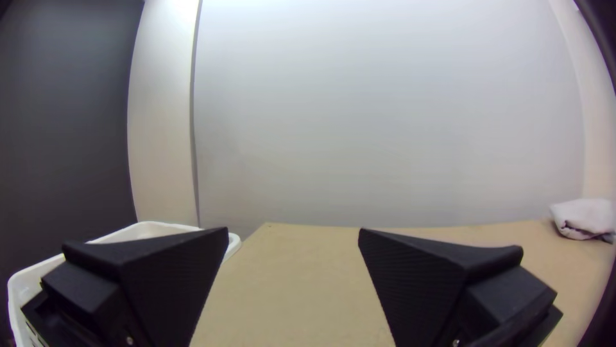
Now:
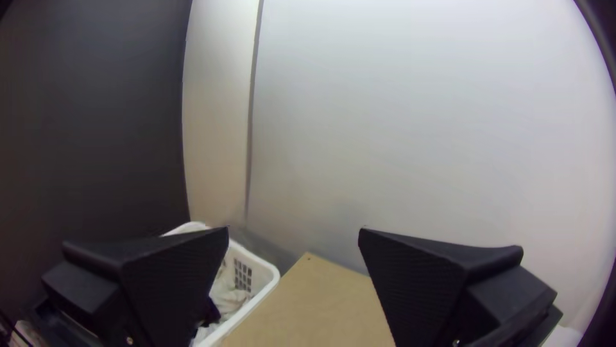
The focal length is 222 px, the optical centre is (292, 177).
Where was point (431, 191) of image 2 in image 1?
[365, 110]
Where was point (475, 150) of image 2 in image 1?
[392, 64]
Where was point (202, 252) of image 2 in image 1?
on the gripper
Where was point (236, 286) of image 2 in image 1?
hidden
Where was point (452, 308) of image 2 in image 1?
on the gripper
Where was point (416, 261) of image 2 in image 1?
on the gripper
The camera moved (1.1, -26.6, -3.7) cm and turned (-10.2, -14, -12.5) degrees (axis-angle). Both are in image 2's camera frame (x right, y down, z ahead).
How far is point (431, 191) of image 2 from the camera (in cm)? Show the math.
Same point in image 1: (365, 110)
Lens distortion: too large to triangulate
Depth by eye ≈ 52.8 cm
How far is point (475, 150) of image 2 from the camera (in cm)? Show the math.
Same point in image 1: (392, 64)
Lens distortion: too large to triangulate
Depth by eye ≈ 43.1 cm
